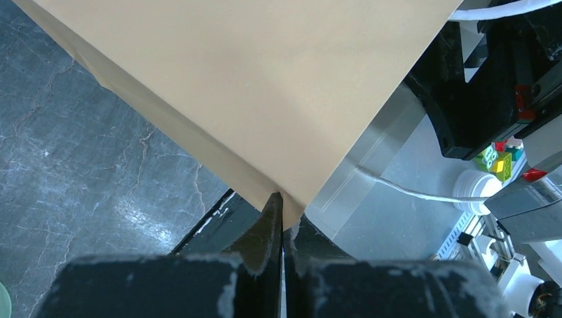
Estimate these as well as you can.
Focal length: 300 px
**Is the spot at (152, 267) nearer than 20 mm to the camera or not?**
Nope

**please estimate depth for the spot at (173, 174)
Report lengths in mm.**
337

**Give me the depth of the spot at (247, 36). Report lengths in mm.**
128

**Check which of the spot at (78, 172) and the spot at (122, 58) is farther from the camera.**
spot at (78, 172)

**is the spot at (268, 32) more distant from the lens than the spot at (47, 56)**
Nope

